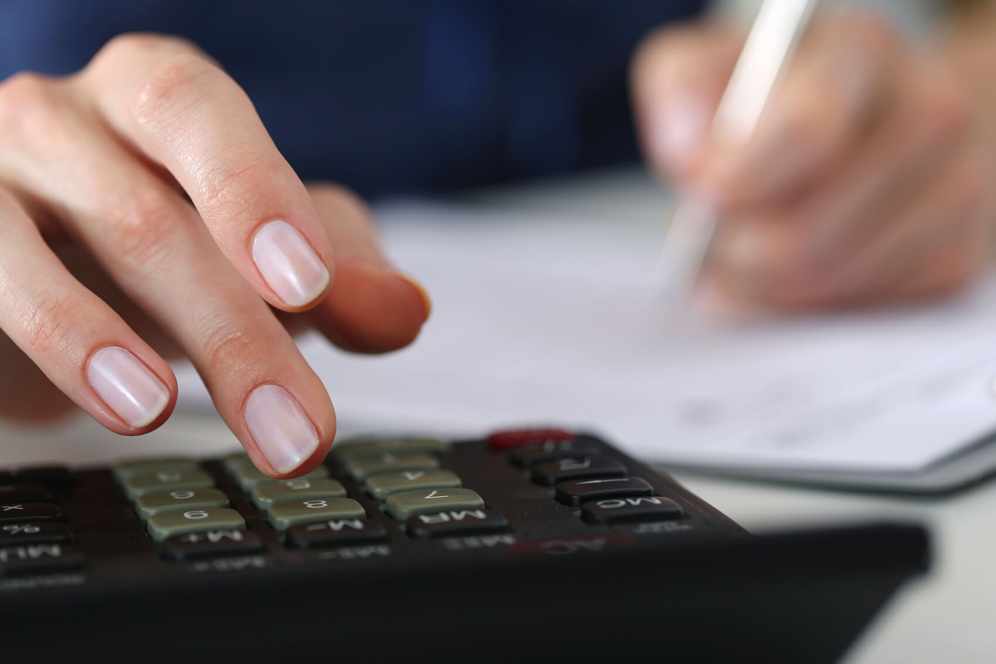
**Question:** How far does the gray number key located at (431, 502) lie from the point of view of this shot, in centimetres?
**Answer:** Roughly 22.8 cm.

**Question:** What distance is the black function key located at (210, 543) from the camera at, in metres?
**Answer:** I'd estimate 0.209 m.

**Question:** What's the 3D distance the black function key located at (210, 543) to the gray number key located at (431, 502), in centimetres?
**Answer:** Roughly 3.5 cm.

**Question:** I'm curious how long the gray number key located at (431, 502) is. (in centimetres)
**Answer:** I'd guess 1.4 cm.

